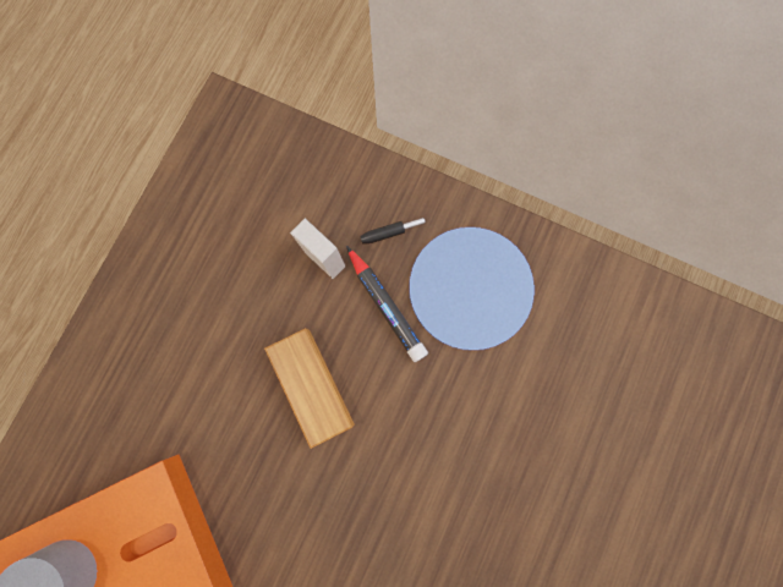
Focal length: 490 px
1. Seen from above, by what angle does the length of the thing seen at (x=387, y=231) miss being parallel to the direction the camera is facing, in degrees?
73°.
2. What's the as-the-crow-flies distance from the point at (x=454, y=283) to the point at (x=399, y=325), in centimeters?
5.7 cm.
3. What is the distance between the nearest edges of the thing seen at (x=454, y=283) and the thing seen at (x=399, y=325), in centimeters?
0.9 cm.
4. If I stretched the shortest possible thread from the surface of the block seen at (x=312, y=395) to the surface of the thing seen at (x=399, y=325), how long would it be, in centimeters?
5.4 cm.
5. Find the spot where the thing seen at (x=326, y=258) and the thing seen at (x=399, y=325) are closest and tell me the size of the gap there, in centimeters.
0.6 cm.
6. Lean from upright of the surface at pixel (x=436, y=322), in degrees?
90°.
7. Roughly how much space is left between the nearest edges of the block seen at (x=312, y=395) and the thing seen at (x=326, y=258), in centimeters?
4.5 cm.
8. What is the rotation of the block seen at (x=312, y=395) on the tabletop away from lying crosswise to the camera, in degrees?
63°.
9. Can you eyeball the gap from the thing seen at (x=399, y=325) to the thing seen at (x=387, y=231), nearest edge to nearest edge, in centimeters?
1.0 cm.
